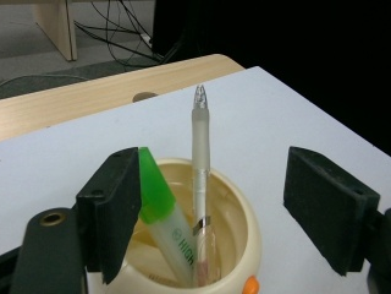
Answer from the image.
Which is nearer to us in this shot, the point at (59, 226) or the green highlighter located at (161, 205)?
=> The point at (59, 226) is in front.
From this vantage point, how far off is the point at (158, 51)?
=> The camera is 159.0 cm from the point at (158, 51).
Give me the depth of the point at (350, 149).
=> Its depth is about 40.3 cm.
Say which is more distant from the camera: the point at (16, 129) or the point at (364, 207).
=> Probably the point at (16, 129).
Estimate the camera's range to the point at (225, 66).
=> About 54.4 cm from the camera.
